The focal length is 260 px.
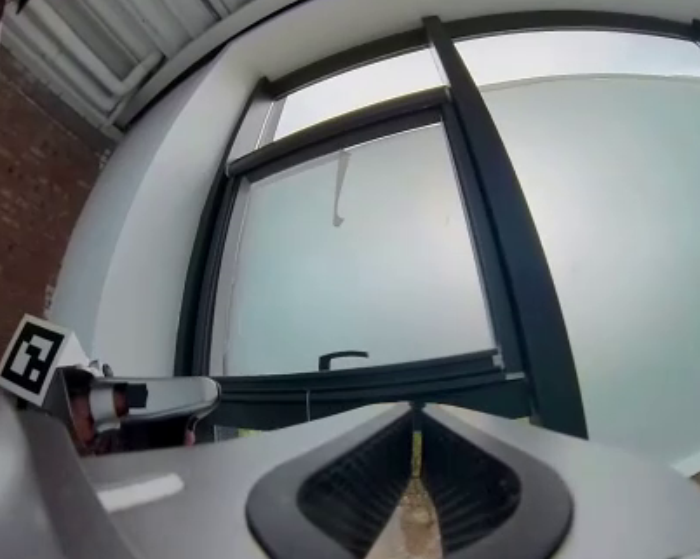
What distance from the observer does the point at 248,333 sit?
763 mm

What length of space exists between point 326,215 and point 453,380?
22.61 inches

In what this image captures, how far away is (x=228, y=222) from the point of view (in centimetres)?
89.8

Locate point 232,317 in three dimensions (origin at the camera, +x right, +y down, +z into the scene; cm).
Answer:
(-36.4, 11.6, 81.4)

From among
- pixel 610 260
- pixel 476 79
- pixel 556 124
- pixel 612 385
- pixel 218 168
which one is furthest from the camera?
pixel 218 168

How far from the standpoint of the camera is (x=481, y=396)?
391mm

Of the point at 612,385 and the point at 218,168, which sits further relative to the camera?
the point at 218,168

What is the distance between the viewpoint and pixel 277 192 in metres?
0.927

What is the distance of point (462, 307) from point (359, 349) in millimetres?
251

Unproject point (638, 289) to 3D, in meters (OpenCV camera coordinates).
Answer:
(0.587, 0.027, 0.340)

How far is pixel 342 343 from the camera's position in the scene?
622mm

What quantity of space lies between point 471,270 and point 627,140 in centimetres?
63.7

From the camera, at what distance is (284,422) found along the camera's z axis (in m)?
0.549

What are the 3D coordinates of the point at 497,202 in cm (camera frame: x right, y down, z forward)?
(28.6, -15.5, 45.4)

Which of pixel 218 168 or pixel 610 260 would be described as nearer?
pixel 610 260

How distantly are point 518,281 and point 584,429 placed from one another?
271mm

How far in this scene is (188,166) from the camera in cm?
85.2

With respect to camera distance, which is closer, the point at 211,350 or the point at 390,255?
the point at 390,255

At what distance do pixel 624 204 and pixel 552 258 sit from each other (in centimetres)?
26.1

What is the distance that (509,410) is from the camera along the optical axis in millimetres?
362

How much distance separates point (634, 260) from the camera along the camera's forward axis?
35.8 centimetres

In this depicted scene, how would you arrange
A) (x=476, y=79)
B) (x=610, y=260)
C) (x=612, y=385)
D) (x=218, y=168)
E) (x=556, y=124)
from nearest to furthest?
(x=612, y=385) < (x=610, y=260) < (x=556, y=124) < (x=476, y=79) < (x=218, y=168)

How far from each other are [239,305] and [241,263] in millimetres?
144
